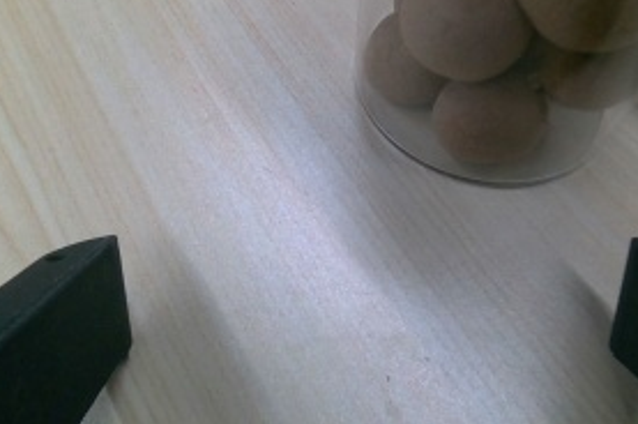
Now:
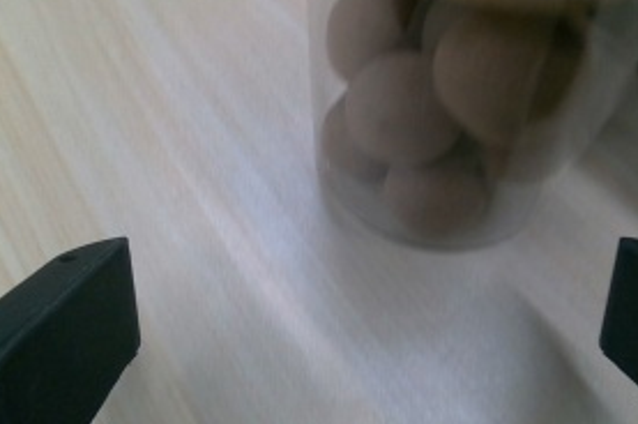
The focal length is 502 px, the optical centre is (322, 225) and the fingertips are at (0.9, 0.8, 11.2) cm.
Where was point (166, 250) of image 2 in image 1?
[193, 171]
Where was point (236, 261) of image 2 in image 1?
[266, 183]
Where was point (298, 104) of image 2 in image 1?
[338, 33]
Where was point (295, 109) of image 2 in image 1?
[335, 37]
